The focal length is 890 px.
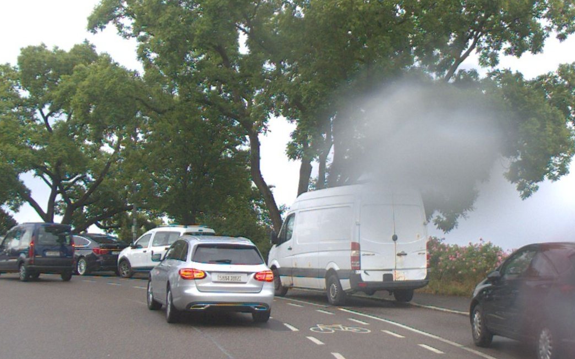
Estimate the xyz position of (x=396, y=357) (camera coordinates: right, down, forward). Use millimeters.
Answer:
(1355, 2096, 10872)

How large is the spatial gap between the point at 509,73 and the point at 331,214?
40.0 feet

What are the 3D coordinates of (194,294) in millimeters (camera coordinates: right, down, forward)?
(-1468, 1748, 14119)

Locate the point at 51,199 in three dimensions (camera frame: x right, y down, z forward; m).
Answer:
(-12.43, 1.03, 47.68)

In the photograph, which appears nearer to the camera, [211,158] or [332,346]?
[332,346]

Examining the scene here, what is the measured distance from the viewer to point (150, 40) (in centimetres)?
3036

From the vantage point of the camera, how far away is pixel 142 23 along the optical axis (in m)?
30.6

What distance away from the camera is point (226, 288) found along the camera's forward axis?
1432 cm

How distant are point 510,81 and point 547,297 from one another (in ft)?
60.5

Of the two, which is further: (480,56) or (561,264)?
(480,56)

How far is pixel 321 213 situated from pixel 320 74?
577cm

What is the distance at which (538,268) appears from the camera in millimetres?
11016

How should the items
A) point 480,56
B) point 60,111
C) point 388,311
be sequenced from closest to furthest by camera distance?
1. point 388,311
2. point 480,56
3. point 60,111

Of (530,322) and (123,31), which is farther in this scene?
(123,31)

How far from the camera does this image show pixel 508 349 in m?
12.0

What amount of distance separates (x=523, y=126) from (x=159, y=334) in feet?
53.4

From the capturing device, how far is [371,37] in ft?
89.4

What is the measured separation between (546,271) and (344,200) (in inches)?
360

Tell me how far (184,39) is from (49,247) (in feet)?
24.9

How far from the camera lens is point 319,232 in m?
21.1

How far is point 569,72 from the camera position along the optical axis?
97.6 ft

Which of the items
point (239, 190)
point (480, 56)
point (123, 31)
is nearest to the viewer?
point (480, 56)

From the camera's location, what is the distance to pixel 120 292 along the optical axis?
22923 millimetres
